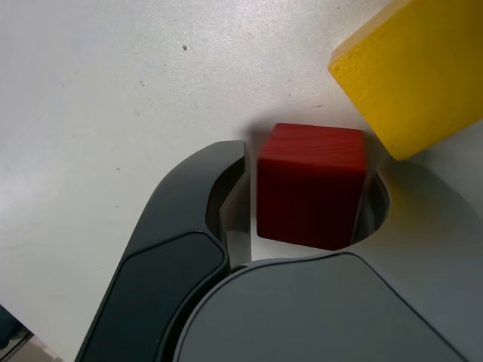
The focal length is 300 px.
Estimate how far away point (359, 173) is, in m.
0.10
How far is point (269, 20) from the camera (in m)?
0.12
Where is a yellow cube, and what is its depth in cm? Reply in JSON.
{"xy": [423, 75], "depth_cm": 7.9}
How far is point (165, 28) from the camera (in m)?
0.14
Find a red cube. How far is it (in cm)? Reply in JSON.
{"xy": [309, 200], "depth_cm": 11.1}
